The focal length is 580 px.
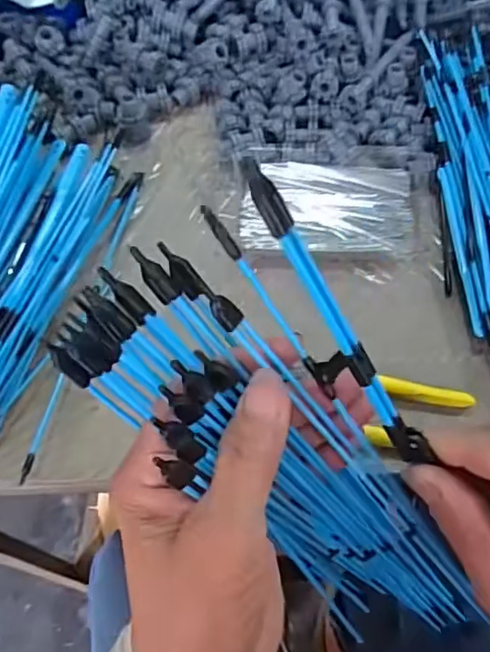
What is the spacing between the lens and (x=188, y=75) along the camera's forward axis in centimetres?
52.8

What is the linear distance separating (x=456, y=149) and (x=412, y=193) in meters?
0.04

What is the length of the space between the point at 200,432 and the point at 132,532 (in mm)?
40

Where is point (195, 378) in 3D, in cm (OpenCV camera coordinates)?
(-1.6, 1.8, 19.4)

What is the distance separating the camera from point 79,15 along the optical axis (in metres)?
0.55

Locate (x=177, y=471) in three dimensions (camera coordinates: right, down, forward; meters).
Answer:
(-0.021, 0.046, 0.179)

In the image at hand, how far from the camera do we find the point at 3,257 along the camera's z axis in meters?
0.41

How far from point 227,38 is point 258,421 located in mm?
430

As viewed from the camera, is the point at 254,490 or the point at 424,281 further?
the point at 424,281

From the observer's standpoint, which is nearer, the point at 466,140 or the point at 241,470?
the point at 241,470

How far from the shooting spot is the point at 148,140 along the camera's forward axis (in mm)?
509

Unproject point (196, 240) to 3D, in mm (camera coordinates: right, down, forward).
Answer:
(-36, -65, 451)

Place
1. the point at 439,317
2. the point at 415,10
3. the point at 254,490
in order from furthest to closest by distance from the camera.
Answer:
the point at 415,10 → the point at 439,317 → the point at 254,490

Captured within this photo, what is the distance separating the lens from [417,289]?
418 mm

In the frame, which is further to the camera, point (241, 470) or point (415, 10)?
point (415, 10)

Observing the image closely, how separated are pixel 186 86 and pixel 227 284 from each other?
199mm

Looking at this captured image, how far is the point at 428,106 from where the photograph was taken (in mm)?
476

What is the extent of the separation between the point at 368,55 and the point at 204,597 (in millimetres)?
467

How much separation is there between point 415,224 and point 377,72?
15.2 cm

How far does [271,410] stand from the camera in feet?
0.63

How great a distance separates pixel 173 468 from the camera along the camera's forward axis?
0.18 meters

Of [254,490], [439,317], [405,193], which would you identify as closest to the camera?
[254,490]

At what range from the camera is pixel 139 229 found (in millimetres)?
458
